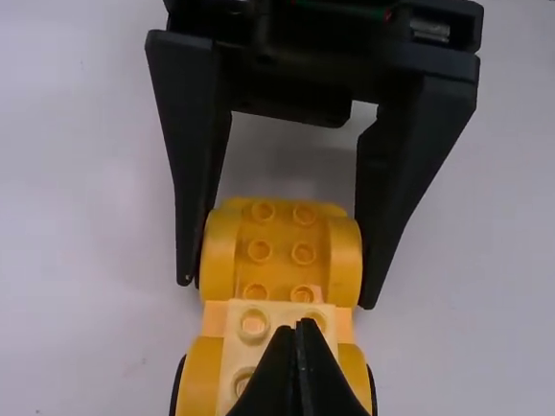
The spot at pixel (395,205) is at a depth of 4.7 inches.
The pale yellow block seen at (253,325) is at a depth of 4.3 inches.
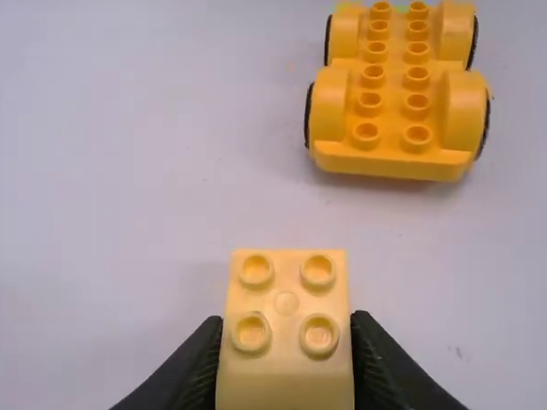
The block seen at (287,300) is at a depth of 3.6 inches.
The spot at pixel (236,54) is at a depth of 7.6 inches.
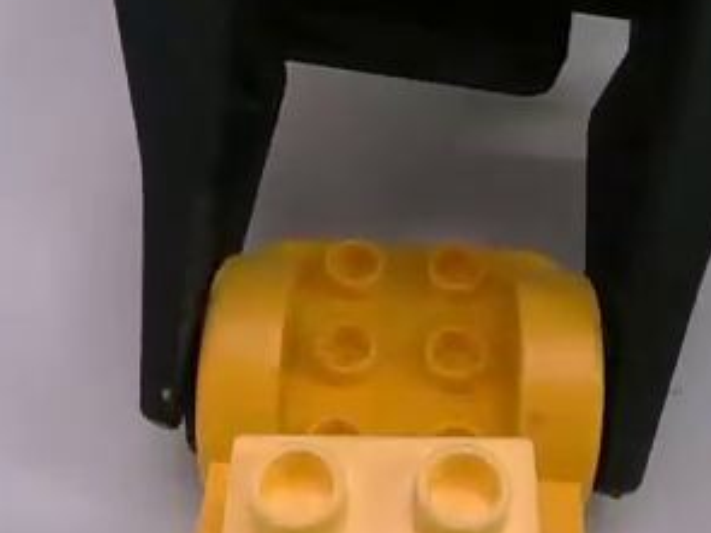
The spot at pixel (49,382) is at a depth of 6.4 inches.
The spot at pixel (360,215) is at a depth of 7.3 inches.
